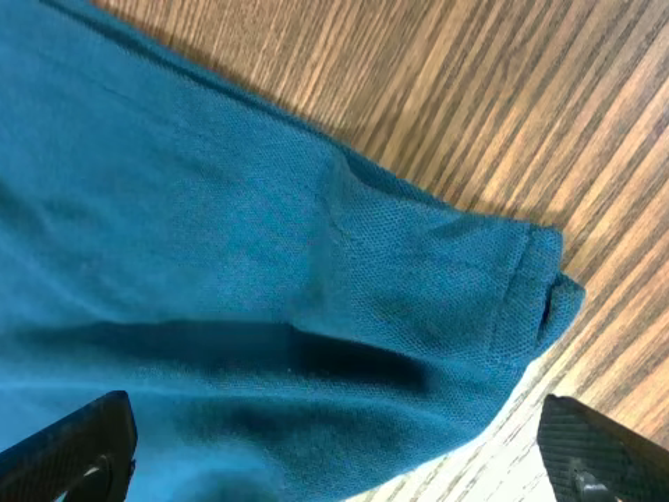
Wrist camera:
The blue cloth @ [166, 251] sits 11.8 centimeters from the gripper's fingertips.
